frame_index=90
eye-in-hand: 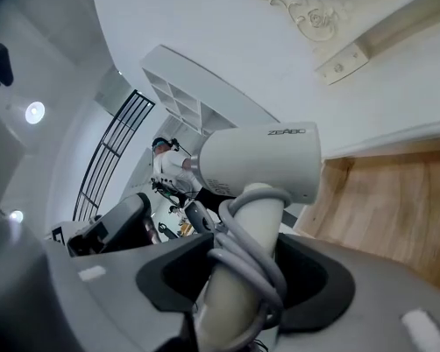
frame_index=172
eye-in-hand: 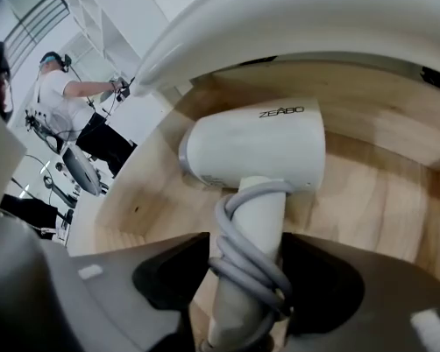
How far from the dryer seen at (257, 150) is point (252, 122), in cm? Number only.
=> 2.7
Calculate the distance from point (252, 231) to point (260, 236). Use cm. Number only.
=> 0.6
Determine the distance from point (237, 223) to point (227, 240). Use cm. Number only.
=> 1.3
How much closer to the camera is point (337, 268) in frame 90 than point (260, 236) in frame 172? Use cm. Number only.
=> 3.3
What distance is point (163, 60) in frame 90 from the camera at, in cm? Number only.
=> 82.0
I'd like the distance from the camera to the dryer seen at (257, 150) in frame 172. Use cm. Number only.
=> 9.0
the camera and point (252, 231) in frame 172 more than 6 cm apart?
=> yep
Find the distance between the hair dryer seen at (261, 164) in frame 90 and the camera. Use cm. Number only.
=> 9.8
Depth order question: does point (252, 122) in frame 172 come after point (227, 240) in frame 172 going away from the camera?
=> yep
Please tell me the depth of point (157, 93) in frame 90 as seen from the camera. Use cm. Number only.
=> 129.8
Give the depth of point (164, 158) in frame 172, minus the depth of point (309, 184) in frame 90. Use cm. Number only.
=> 9.8
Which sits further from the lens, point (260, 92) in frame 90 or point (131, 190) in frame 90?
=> point (131, 190) in frame 90
